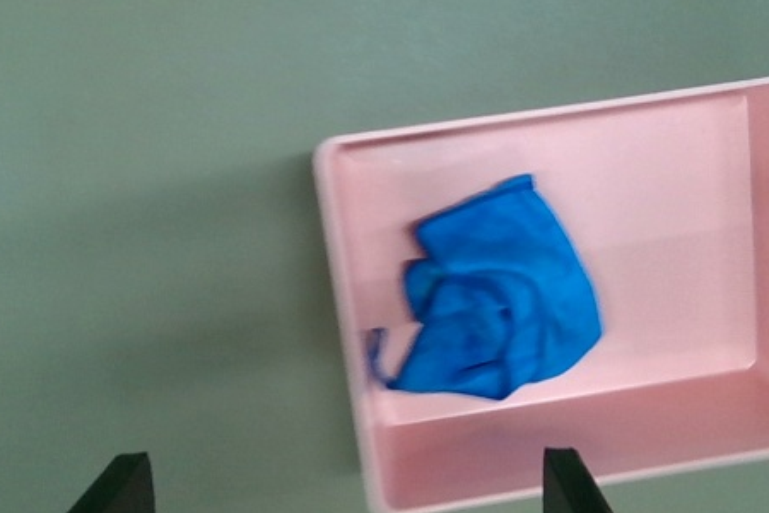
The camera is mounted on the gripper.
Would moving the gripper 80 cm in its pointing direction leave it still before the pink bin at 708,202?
No

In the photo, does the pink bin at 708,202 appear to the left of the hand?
No

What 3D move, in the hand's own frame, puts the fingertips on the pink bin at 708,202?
Right: 25.2 cm / up: 3.5 cm / forward: 33.5 cm

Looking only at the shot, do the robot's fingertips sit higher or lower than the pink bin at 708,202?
Lower

